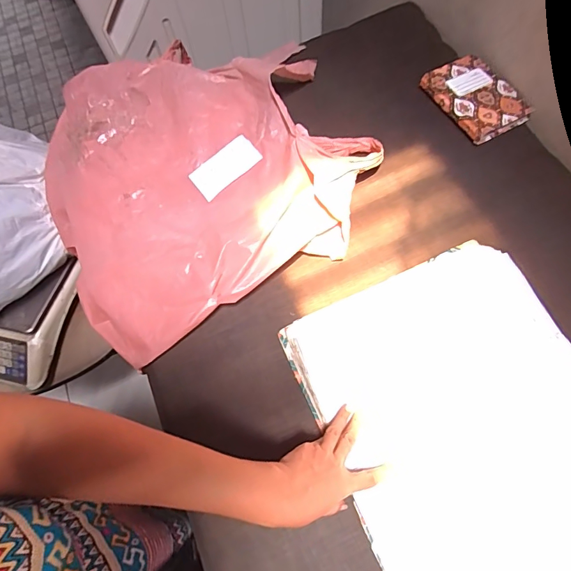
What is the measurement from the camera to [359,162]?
1.856 ft

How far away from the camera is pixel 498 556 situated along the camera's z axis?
1.417 ft

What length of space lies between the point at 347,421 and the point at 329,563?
15.1 cm

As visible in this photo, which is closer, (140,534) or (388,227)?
(140,534)

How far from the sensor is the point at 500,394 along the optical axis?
486 millimetres

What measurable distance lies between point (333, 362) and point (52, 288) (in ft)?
2.060

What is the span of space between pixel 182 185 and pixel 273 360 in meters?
0.300

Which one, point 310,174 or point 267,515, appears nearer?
point 267,515

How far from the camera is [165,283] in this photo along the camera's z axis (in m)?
0.529

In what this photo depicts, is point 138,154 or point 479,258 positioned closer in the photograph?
point 479,258

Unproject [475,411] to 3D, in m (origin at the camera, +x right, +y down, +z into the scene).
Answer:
(0.233, 0.154, 0.483)

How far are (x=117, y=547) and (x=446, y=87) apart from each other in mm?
771

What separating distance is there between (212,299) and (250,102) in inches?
13.26

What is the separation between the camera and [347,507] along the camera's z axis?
44.9 centimetres

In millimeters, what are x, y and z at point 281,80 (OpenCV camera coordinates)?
(-7, -356, 683)

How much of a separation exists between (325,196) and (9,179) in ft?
1.973

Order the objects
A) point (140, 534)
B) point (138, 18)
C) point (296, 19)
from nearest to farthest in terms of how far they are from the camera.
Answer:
point (140, 534) < point (138, 18) < point (296, 19)

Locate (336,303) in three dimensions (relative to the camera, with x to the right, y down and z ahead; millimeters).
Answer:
(69, 24, 536)

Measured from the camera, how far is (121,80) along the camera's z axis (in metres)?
0.677

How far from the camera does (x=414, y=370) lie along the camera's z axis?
507 mm

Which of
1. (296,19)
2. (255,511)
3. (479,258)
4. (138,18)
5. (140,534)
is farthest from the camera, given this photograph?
(296,19)

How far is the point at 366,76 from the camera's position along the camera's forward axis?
701mm

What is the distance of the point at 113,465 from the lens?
0.975ft
